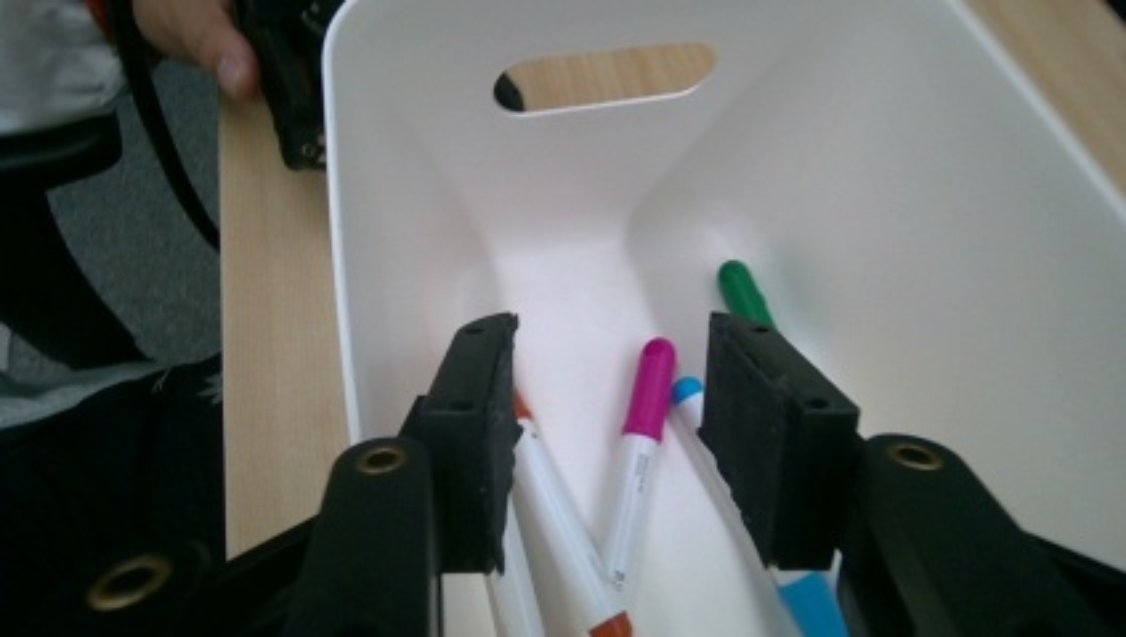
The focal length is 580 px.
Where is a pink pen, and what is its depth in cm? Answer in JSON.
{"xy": [646, 415], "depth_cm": 24.3}
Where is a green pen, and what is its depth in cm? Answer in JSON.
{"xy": [739, 293], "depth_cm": 26.7}
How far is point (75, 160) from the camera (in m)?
0.294
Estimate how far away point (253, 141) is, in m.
0.306
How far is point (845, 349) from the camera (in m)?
0.247
